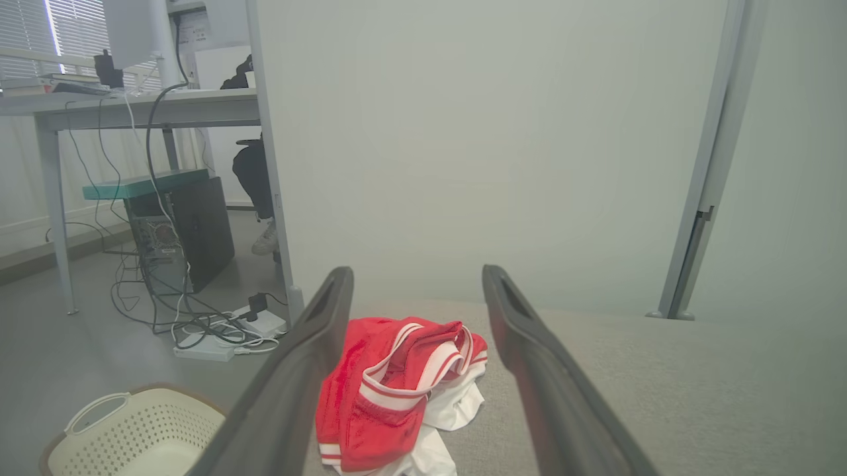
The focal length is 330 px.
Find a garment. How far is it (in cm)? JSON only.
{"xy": [398, 377], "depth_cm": 31.2}
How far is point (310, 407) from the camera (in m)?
0.07
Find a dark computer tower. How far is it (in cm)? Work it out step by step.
Pixel: (195, 203)
Edges: (172, 189), (196, 292)
Apparent size = √((196 - 172)² + (292 - 189)²) = 106 px
True size ≈ 46.1 cm
Depth = focal length · true size / apparent size = 330 · 46.1 / 106 = 143.5 cm
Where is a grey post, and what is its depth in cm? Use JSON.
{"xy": [736, 34], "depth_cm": 58.3}
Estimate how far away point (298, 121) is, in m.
0.78
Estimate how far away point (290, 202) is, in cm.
85.7
